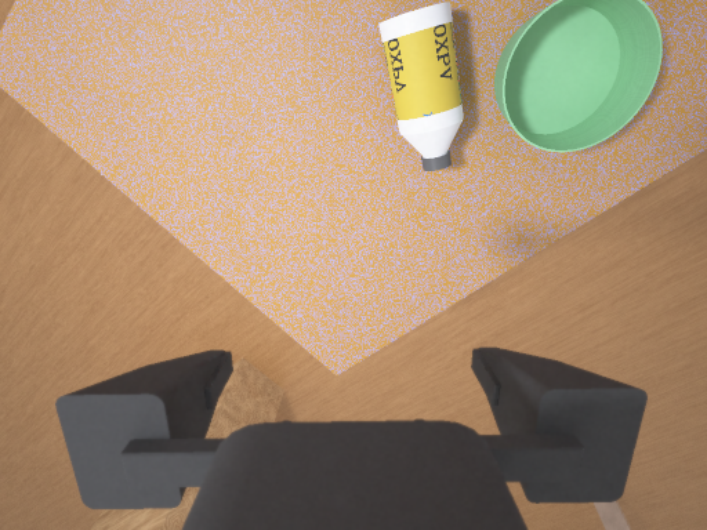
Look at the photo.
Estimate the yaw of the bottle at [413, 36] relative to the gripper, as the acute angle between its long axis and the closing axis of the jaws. about 76°
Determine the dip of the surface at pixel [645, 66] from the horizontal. about 84°
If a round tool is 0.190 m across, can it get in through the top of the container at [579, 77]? nope
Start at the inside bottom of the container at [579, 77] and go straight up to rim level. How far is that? about 0.052 m
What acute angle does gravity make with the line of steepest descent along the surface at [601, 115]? about 8°
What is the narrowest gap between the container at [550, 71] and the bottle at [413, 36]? about 0.035 m
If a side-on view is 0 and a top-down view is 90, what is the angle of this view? about 61°
